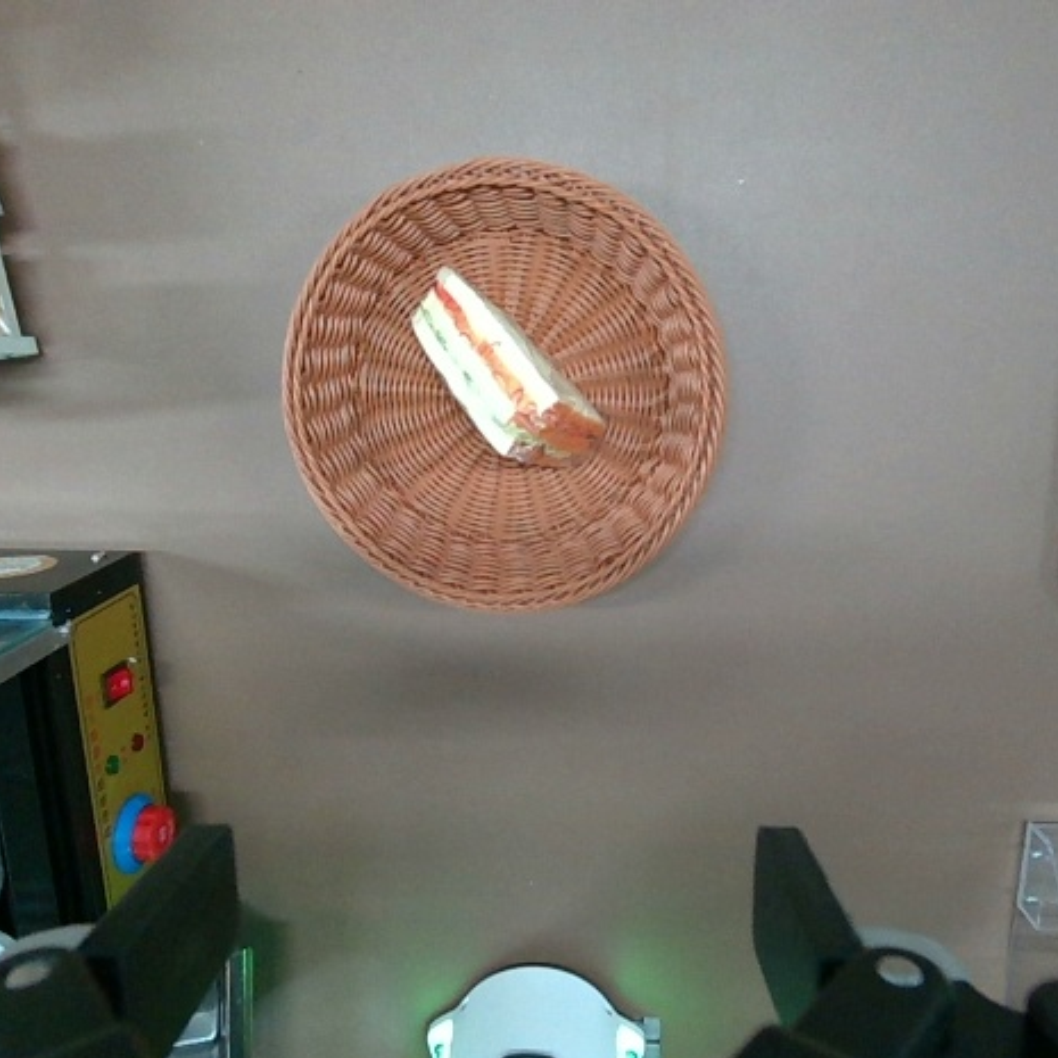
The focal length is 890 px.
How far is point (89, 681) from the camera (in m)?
0.610
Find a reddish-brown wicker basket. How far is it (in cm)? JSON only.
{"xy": [474, 529], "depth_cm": 64.5}
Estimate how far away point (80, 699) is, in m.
0.599
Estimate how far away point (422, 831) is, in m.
0.726
